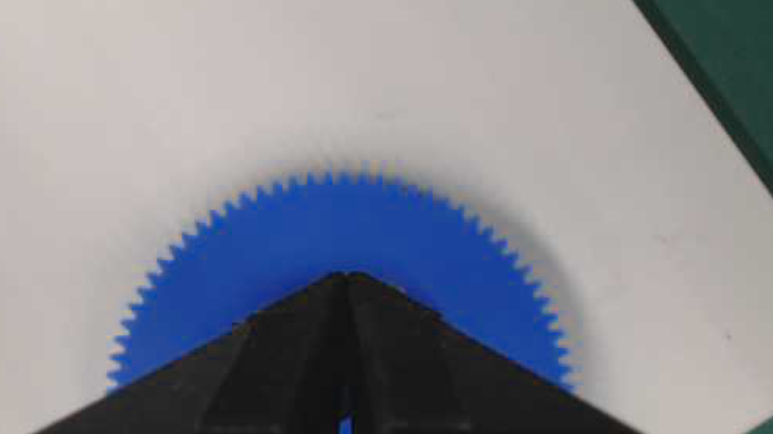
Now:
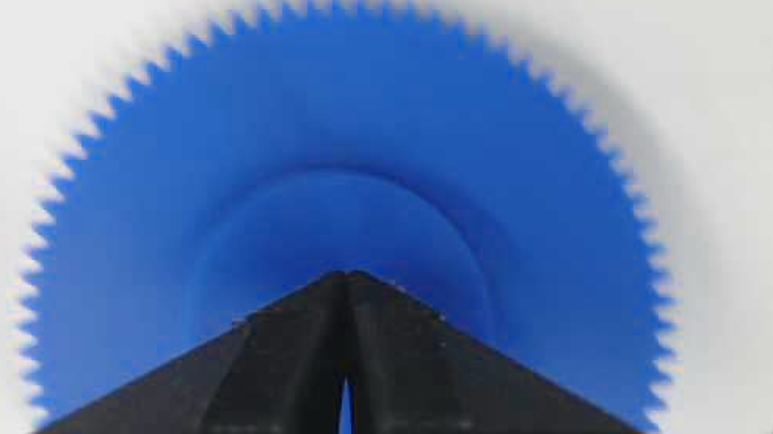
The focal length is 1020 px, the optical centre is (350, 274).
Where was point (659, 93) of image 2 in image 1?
[557, 247]
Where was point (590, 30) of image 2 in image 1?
[509, 202]
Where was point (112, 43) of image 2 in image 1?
[169, 202]
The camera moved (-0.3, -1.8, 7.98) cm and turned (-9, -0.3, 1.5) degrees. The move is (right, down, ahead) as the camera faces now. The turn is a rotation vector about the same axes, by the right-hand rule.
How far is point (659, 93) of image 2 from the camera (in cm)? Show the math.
Match in image 1: (557, 247)
Lens distortion: small
With the camera's turn undone = (557, 247) rotated by (9, 0.3, -1.5) degrees = (563, 79)
Shift in x = 563 - 659 = -96 px
Pixels from centre = 563 - 350 = 213 px
Depth = (focal length × move right - pixels from centre × move ahead) / shift = (1020 × (-0.3) - 213 × 7.98) / (-96) = (-306 - 1699.74) / (-96) = -2005.74 / (-96) = 20.9 cm
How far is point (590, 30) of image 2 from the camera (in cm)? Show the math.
Match in image 1: (509, 202)
Lens distortion: small
With the camera's turn undone = (509, 202) rotated by (9, 0.3, -1.5) degrees = (514, 33)
Shift in x = 514 - 590 = -76 px
Pixels from centre = 514 - 350 = 164 px
Depth = (focal length × move right - pixels from centre × move ahead) / shift = (1020 × (-0.3) - 164 × 7.98) / (-76) = (-306 - 1308.72) / (-76) = -1614.72 / (-76) = 21.2 cm
